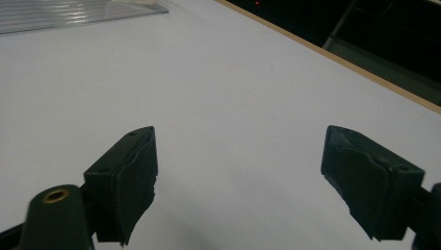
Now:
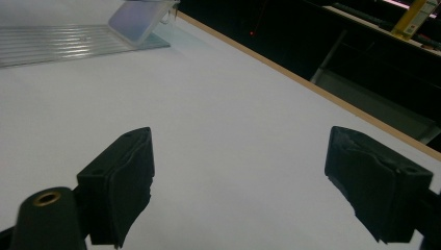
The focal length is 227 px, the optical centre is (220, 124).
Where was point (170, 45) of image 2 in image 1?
[168, 11]
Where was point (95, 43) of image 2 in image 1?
[86, 10]
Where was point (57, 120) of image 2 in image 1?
[49, 90]
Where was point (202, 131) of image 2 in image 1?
[206, 99]
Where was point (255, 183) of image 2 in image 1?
[264, 152]
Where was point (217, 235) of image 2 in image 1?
[225, 206]
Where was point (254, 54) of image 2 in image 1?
[260, 20]
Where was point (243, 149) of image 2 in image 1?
[251, 117]
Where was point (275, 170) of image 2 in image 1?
[285, 138]
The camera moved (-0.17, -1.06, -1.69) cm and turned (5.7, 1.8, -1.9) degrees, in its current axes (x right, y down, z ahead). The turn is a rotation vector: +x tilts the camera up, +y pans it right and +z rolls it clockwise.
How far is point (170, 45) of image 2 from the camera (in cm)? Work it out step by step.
In image 1: (168, 11)
Lens distortion: small
With the camera's turn undone = (168, 11) rotated by (-5.7, -1.8, 1.9) degrees = (166, 36)
Shift in y = 36 - 45 = -9 px, too small to triangulate
Depth ≈ 38.6 cm
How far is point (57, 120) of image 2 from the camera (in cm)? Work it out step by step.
In image 1: (49, 90)
Lens distortion: small
With the camera's turn undone = (49, 90) rotated by (-5.7, -1.8, 1.9) degrees = (40, 106)
Shift in x = 40 - 57 = -17 px
Pixels from centre = 40 - 220 = -180 px
Depth = (focal length × move right - pixels from centre × move ahead) / shift = (227 × (-0.17) - (-180) × (-1.69)) / (-17) = (-38.59 - 304.2) / (-17) = -342.79 / (-17) = 20.2 cm
